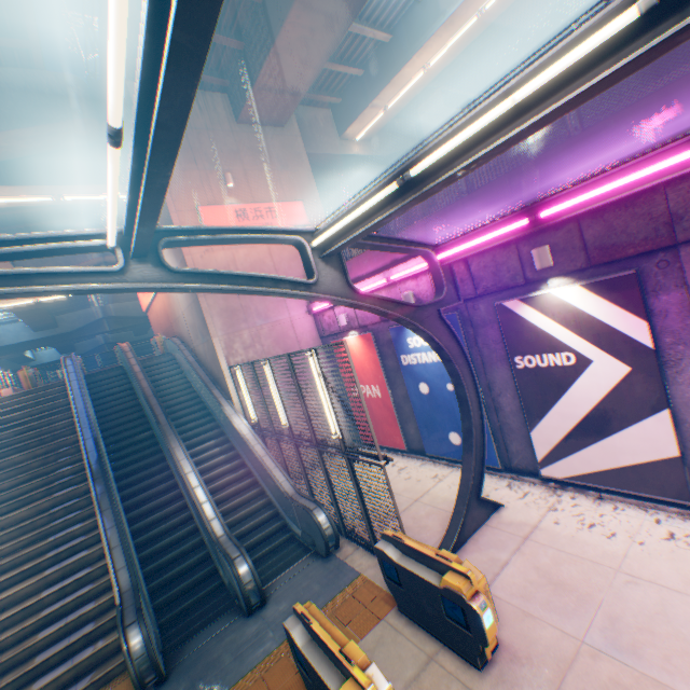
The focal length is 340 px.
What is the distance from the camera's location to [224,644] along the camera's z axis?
657 cm

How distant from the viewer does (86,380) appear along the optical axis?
544 inches

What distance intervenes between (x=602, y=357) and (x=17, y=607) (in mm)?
12921

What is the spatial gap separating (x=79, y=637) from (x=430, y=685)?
692 cm

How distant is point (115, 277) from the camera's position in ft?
14.1

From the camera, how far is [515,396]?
838 cm

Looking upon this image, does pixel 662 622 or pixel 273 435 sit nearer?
pixel 662 622

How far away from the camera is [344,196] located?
794 inches

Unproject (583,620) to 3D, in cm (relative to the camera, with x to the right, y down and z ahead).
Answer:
(350, 404, 505)

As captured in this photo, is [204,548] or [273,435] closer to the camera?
[204,548]

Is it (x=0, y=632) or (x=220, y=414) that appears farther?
(x=220, y=414)

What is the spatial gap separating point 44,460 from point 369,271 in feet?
37.4

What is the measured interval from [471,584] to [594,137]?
24.3 feet

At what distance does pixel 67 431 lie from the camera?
11203 mm

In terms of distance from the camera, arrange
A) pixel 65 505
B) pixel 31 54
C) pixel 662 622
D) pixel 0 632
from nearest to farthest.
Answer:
pixel 662 622
pixel 0 632
pixel 65 505
pixel 31 54

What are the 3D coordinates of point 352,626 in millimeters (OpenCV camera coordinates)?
(124, 4996, 6113)

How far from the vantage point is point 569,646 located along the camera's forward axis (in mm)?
4781

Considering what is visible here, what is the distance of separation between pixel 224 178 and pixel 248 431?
9.25 m

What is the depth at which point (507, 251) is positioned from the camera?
7547mm

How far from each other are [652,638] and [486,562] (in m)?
2.47

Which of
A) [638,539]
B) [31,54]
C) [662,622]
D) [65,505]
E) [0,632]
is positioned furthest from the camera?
[31,54]

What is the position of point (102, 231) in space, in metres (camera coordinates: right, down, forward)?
(-2.96, -1.39, 4.22)

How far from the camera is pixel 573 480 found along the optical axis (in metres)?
7.73
